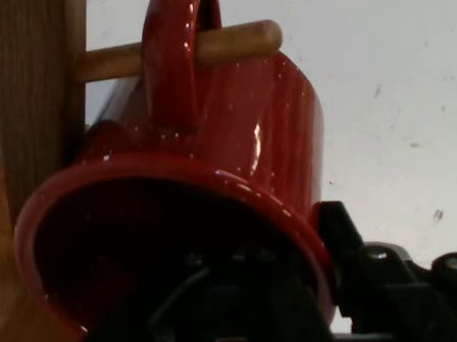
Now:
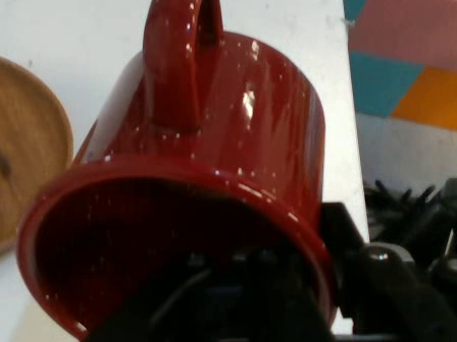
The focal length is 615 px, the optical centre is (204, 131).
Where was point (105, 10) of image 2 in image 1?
hidden
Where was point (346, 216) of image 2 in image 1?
on the gripper
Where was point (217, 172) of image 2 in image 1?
moved
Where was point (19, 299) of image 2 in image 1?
out of view
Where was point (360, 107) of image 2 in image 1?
out of view
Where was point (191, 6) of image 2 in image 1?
moved
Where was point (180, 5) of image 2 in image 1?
moved
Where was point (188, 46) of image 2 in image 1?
moved
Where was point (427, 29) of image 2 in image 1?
out of view
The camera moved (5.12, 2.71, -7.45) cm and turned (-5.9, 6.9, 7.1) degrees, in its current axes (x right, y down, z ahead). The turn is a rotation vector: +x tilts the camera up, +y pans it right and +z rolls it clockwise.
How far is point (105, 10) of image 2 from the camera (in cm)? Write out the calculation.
In image 1: hidden, so can't triangulate
Depth ≈ 46.5 cm
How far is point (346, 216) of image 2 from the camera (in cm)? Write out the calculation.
In image 1: it moves with the camera, so can't triangulate
Depth ≈ 16.5 cm
